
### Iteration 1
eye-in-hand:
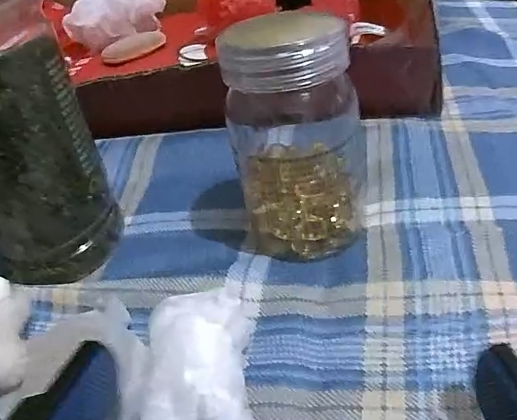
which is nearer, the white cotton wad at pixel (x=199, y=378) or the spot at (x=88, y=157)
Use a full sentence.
Weighing the white cotton wad at pixel (x=199, y=378) against the spot at (x=88, y=157) for camera distance, the nearer is the white cotton wad at pixel (x=199, y=378).

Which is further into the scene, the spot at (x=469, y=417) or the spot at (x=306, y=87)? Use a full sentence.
Between the spot at (x=469, y=417) and the spot at (x=306, y=87), the one lying at greater depth is the spot at (x=306, y=87).

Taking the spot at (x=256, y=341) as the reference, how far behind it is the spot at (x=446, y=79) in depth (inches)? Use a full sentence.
The extra depth of the spot at (x=446, y=79) over the spot at (x=256, y=341) is 4.7 in.

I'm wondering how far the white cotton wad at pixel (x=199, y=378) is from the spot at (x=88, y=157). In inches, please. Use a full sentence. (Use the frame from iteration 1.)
From the spot at (x=88, y=157) to the white cotton wad at pixel (x=199, y=378) it is 3.8 in.

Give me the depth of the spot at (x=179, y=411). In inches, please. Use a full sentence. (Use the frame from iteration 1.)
In camera coordinates, the spot at (x=179, y=411) has a depth of 4.5 in.


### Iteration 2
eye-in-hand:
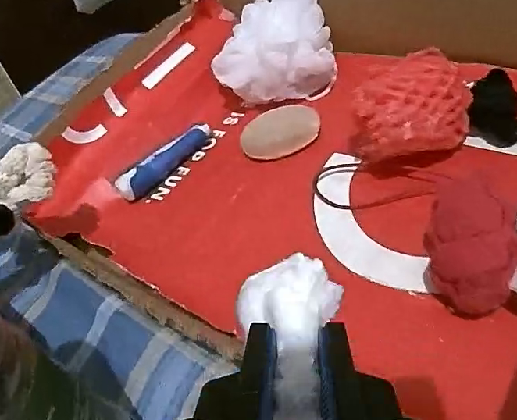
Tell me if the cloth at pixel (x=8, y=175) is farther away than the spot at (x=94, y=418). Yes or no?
Yes

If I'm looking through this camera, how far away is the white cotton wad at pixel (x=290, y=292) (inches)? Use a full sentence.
The camera is separated from the white cotton wad at pixel (x=290, y=292) by 5.0 in.

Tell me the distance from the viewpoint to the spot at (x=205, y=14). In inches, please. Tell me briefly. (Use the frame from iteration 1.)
The spot at (x=205, y=14) is at a depth of 13.6 in.

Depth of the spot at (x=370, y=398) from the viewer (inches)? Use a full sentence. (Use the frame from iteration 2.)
The z-distance from the camera to the spot at (x=370, y=398) is 3.5 in.

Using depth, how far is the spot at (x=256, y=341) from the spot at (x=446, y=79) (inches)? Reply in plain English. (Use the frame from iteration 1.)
Straight-line distance, the spot at (x=256, y=341) to the spot at (x=446, y=79): 7.9 in.

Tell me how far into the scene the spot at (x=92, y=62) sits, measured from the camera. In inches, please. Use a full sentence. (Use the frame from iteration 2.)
As far as I can tell, the spot at (x=92, y=62) is 23.9 in from the camera.

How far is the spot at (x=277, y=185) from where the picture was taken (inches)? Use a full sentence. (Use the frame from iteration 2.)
Measured from the camera, the spot at (x=277, y=185) is 11.5 in away.

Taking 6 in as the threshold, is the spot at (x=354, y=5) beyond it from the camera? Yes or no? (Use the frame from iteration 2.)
Yes

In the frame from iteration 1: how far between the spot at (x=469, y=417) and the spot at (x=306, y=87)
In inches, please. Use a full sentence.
The estimated distance from the spot at (x=306, y=87) to the spot at (x=469, y=417) is 4.0 in.

